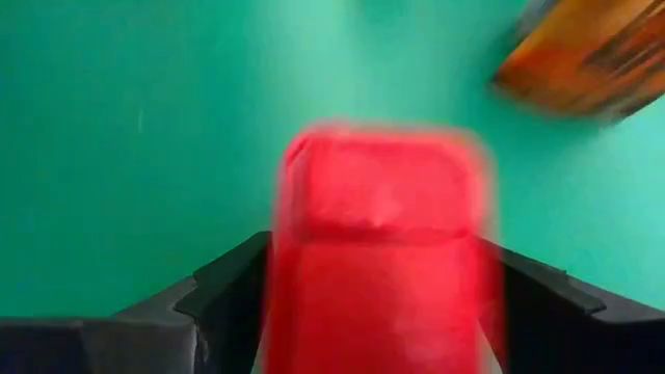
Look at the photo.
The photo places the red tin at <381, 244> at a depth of 3 in.
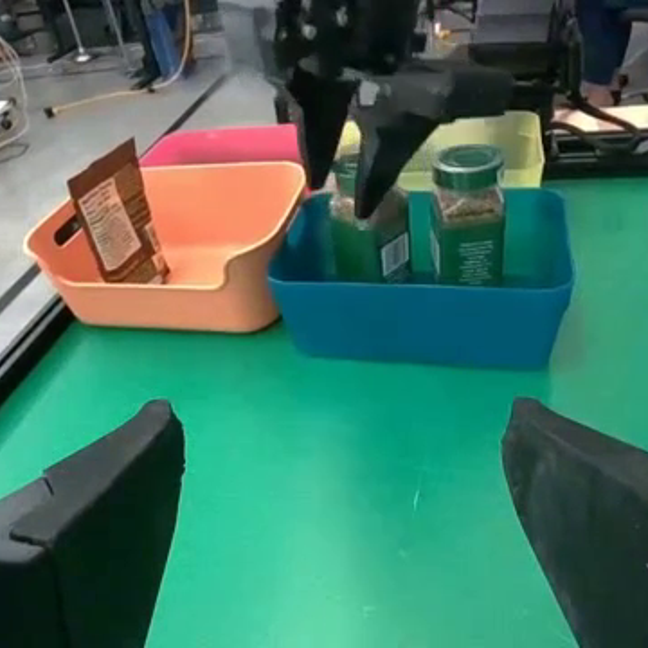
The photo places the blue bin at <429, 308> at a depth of 14 in.
